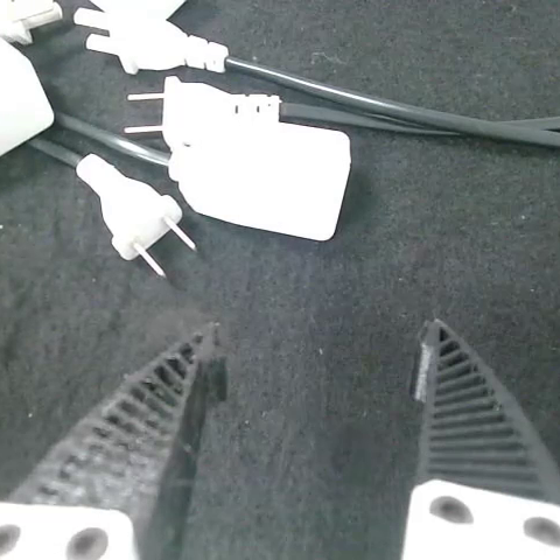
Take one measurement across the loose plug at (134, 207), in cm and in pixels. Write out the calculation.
Real size ≈ 2.3 cm
Opposite edges: (113, 247), (147, 185)
Apparent size = √((147 − 113)² + (247 − 185)²) = 71 px
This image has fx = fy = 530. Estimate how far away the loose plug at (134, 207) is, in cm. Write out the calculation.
Distance from the camera = focal length × real size ÷ apparent size = 530 × 2.3 ÷ 71 = 17.2 cm
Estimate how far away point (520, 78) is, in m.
0.180
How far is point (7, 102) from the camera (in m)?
0.176
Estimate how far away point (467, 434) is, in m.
0.094
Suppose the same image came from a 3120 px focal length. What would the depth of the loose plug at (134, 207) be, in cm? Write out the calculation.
Distance from the camera = focal length × real size ÷ apparent size = 3120 × 2.3 ÷ 71 = 101.1 cm
